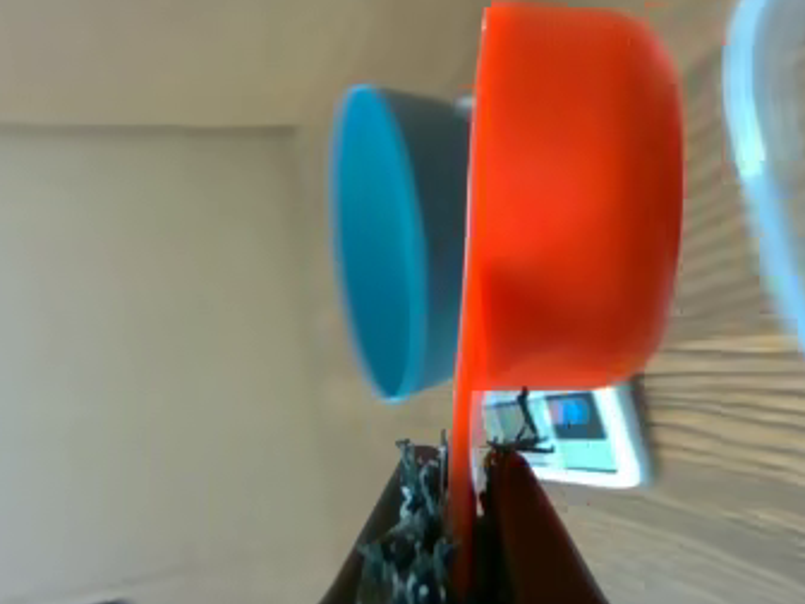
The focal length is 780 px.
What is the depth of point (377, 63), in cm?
73.7
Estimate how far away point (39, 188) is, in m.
1.034
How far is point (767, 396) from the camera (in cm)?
29.5
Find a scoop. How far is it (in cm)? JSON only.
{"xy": [578, 197], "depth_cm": 9.9}
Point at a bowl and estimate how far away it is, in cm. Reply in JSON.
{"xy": [377, 238], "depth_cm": 48.8}
